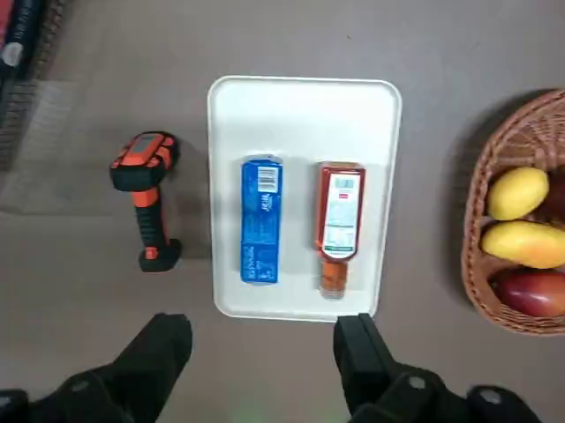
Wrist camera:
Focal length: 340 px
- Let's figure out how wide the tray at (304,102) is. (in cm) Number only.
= 27.2
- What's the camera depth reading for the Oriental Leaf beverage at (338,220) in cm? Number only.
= 45.9
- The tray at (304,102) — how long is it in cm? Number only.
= 38.2
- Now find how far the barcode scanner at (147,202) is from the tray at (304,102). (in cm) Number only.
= 25.2
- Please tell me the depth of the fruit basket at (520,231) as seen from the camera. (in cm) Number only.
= 46.0
